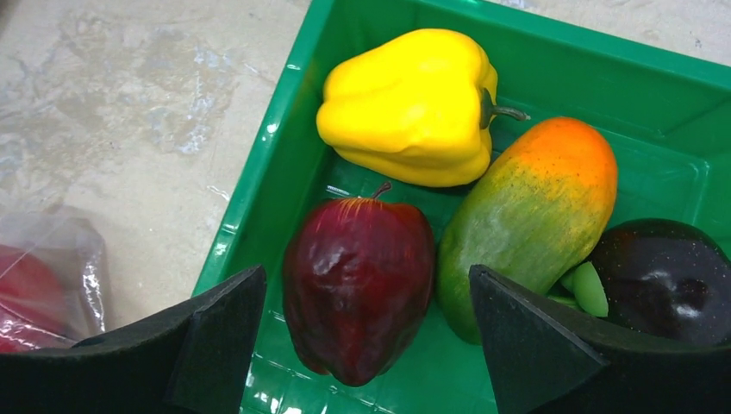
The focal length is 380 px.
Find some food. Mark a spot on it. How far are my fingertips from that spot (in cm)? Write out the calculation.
Where the fingertips would meet: at (367, 278), depth ≈ 14.8 cm
Food: at (407, 112), depth ≈ 16.5 cm
Ahead = object depth − fingertip depth = 16.5 − 14.8 = 1.7 cm
Right of the fingertips ≈ 1.7 cm
Down from the fingertips ≈ -7.0 cm
Total distance = √(ahead² + right² + down²) = √(1.7² + 1.7² + (-7.0)²) = 7.4 cm
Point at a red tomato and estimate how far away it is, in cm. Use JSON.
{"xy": [34, 312], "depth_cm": 19.6}
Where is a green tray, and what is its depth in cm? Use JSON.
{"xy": [651, 94], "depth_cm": 18.2}
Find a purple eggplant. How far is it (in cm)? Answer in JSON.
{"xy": [661, 263], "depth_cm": 15.7}
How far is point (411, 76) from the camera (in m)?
0.17
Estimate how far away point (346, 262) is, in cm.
15.2
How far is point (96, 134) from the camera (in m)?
0.25
